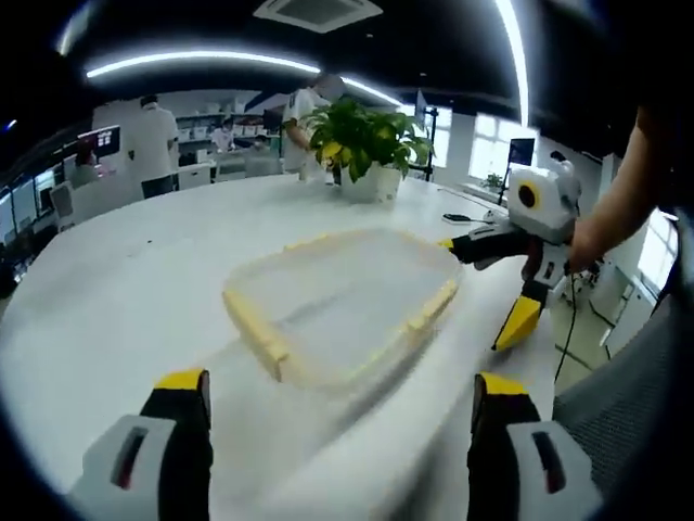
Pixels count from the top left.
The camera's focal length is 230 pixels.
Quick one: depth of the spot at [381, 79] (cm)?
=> 386.8 centimeters
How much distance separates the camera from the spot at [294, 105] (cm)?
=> 121.8 centimeters
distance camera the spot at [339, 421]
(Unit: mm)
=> 125 millimeters
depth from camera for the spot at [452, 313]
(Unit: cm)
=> 23.7 centimeters
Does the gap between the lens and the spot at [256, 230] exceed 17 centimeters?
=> yes
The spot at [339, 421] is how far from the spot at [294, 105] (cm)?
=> 164.5 centimeters
